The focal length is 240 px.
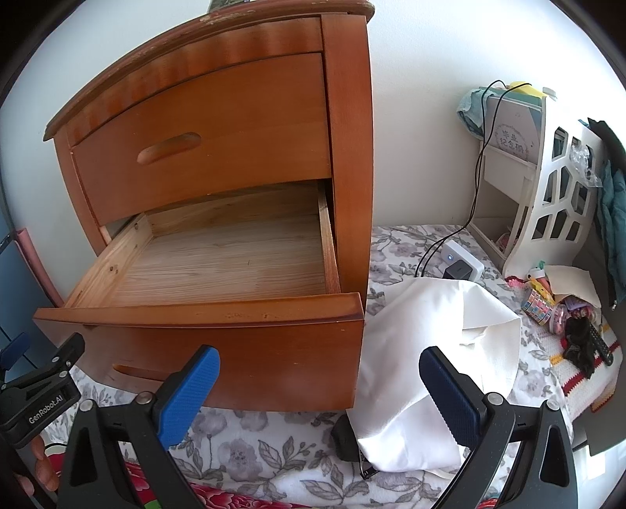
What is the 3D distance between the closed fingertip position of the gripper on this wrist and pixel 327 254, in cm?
10.0

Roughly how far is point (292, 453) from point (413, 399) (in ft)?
0.640

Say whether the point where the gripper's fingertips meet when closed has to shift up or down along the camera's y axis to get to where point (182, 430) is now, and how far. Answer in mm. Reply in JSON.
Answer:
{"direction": "down", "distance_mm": 20}

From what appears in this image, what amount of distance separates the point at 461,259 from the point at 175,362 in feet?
1.839

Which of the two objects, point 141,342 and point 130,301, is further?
point 130,301

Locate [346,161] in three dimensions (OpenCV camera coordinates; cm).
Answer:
(3.1, -12.5, 24.3)

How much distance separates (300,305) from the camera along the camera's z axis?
12.7cm

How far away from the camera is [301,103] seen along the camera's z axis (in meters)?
0.201

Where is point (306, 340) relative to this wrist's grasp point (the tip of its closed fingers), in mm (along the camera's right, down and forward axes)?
(-7, -1, -2)

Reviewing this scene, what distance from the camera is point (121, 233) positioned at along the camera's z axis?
31.4 cm

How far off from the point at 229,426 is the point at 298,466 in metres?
0.124

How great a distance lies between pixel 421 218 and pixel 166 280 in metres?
0.692

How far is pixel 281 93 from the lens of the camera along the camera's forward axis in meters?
0.192

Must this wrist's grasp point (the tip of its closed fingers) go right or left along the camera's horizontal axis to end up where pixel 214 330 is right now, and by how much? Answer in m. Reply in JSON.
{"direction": "left", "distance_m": 0.057}

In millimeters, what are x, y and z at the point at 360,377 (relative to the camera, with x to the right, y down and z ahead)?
(48, 116, 250)

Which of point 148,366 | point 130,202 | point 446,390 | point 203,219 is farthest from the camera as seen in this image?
point 203,219

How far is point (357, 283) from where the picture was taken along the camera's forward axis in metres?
0.361

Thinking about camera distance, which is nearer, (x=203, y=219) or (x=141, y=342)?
(x=141, y=342)

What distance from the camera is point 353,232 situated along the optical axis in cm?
30.4

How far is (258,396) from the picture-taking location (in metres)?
0.177

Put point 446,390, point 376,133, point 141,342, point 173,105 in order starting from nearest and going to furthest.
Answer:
point 446,390 < point 141,342 < point 173,105 < point 376,133

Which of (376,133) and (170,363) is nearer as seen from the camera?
(170,363)

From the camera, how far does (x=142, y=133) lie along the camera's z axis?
0.644 ft

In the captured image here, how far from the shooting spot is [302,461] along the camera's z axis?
257 millimetres

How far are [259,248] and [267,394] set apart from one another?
0.728ft

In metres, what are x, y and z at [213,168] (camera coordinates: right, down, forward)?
(-0.120, -0.123, 0.240)

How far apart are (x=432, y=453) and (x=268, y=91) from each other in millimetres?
444
